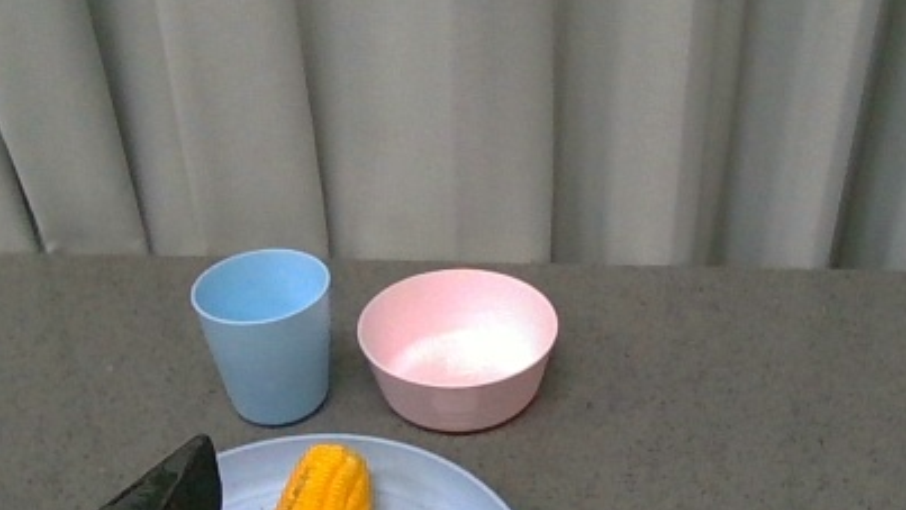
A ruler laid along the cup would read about 0.102 m.
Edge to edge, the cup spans 0.067 m.
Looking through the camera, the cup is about 0.528 m away.
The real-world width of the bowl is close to 0.113 m.
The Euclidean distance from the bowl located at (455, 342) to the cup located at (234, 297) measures 0.143 m.
